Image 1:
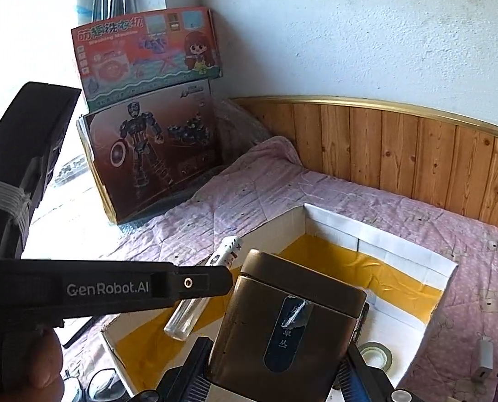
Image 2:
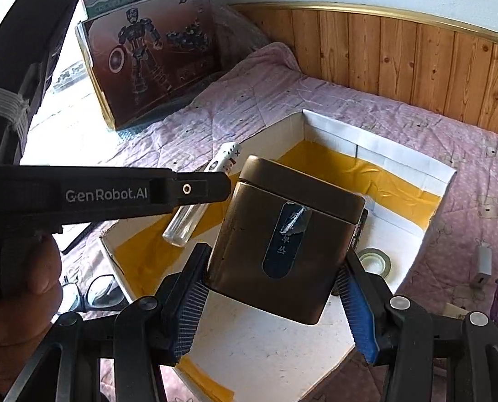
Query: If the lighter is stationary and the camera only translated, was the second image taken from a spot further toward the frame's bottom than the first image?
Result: Yes
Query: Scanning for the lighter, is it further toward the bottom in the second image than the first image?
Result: No
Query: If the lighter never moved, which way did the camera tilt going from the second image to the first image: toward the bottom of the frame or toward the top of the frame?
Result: Toward the top of the frame
